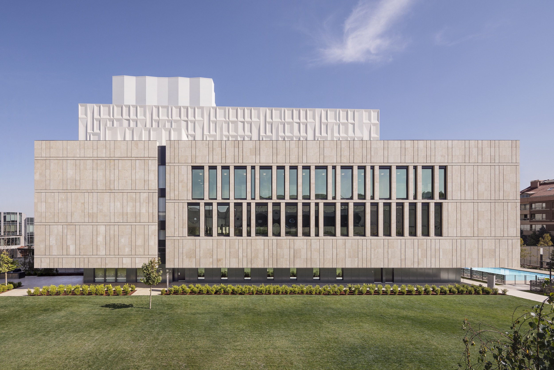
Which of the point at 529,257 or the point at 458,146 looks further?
the point at 529,257

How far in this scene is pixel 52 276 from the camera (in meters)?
32.8

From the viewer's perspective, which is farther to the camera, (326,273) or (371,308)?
(326,273)

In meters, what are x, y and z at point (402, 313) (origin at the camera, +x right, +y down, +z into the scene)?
(9.12, 9.31, 19.83)

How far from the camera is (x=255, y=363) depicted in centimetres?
1330

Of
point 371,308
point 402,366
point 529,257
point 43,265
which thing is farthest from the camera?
point 529,257

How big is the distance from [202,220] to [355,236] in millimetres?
15322

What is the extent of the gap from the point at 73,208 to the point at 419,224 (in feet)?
112

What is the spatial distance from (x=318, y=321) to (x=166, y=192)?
1819 centimetres

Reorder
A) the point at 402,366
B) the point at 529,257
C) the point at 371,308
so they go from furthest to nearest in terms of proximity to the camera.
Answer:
1. the point at 529,257
2. the point at 371,308
3. the point at 402,366

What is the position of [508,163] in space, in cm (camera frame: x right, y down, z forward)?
(2304, -218, 2719)

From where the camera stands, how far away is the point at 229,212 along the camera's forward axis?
27.5 m

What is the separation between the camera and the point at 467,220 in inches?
1071

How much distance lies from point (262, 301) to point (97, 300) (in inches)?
535

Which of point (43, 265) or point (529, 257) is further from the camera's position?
point (529, 257)

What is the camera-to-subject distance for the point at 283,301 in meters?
22.2

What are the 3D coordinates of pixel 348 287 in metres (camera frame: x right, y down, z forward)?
(6.64, 9.52, 25.48)

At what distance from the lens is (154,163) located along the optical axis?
27141 mm

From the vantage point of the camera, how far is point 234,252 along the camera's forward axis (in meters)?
27.0

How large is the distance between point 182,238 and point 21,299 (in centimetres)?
1328

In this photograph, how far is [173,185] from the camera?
27.1 meters

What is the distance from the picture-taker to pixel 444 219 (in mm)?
27234

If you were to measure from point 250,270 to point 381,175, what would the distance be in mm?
16661
